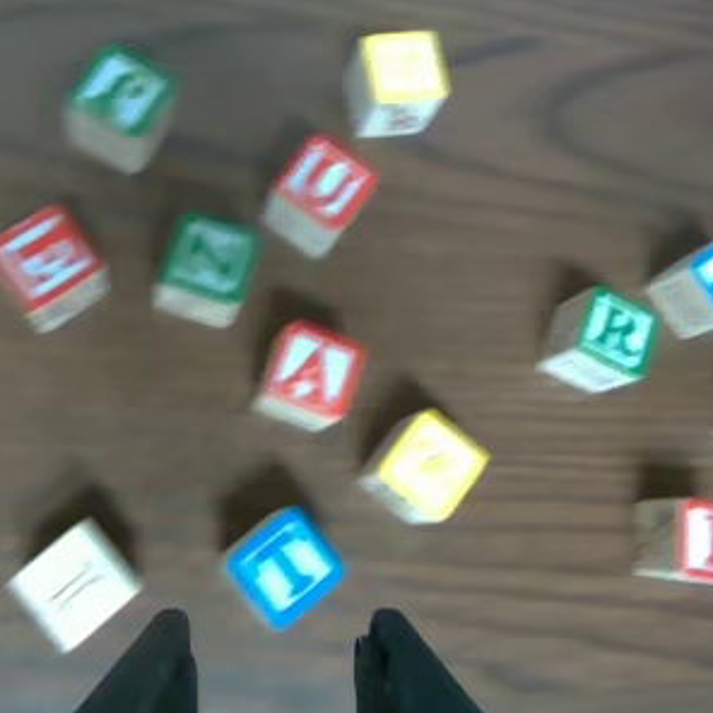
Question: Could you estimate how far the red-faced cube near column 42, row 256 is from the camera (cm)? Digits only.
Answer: 27.4

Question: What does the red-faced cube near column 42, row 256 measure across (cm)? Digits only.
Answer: 3.1

